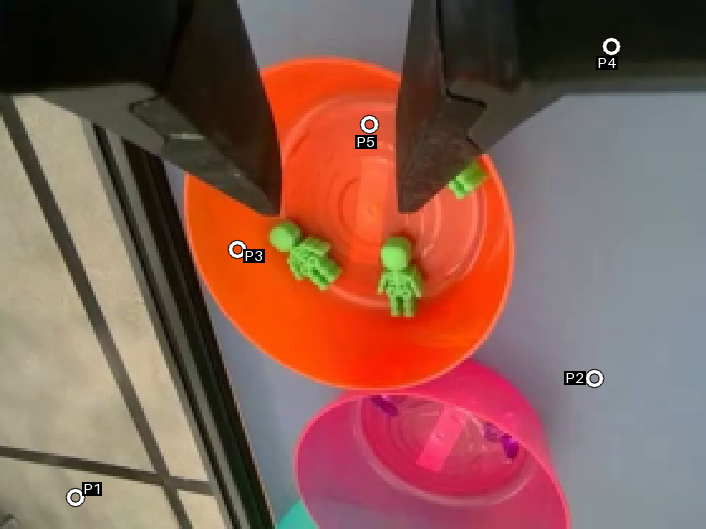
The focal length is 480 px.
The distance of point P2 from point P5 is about 14.0 centimetres.
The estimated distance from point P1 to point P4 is 267.4 centimetres.
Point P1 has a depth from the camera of 216.9 centimetres.
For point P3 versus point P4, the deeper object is point P3.
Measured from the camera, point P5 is 18.3 centimetres away.
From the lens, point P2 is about 19.4 centimetres away.
